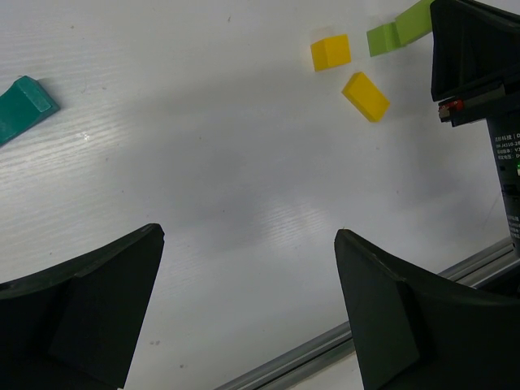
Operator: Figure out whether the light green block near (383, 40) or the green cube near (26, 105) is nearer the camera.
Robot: The green cube
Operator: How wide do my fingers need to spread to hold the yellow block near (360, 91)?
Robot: Approx. 2.8 cm
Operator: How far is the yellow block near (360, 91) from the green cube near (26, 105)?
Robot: Approx. 28.6 cm
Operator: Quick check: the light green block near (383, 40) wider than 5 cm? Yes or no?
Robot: No
